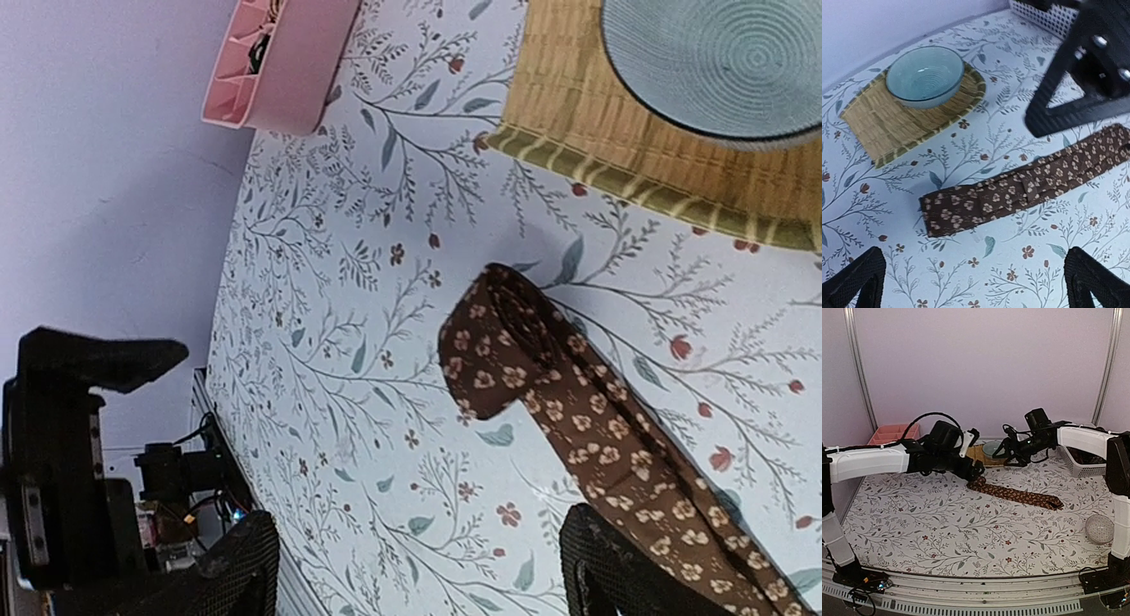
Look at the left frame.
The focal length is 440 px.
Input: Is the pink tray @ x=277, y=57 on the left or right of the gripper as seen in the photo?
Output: Left
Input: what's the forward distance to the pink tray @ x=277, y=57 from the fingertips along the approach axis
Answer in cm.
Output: 36.5 centimeters
